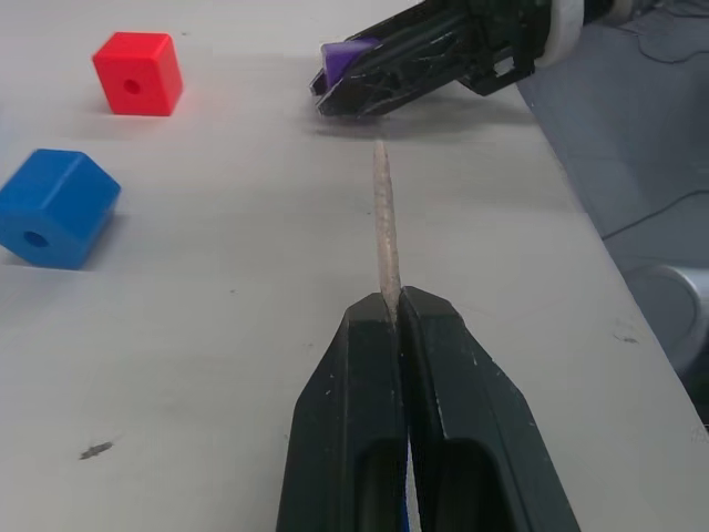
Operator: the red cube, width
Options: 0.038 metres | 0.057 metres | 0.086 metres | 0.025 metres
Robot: 0.038 metres
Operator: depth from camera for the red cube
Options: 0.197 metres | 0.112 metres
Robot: 0.197 metres
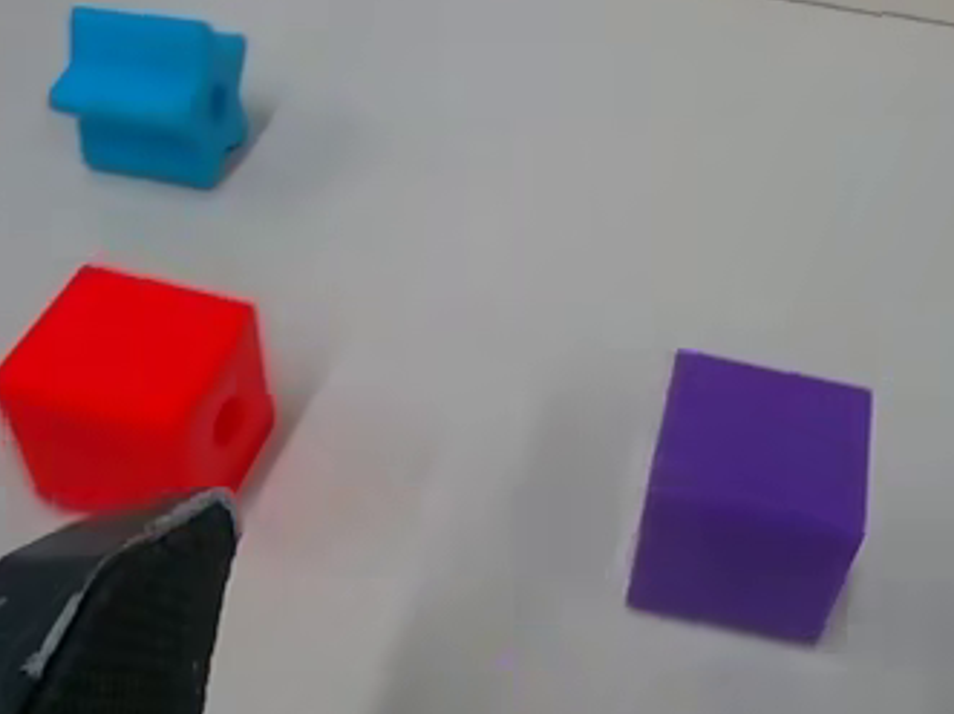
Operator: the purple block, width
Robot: 0.027 metres
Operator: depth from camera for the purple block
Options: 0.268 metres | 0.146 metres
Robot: 0.146 metres
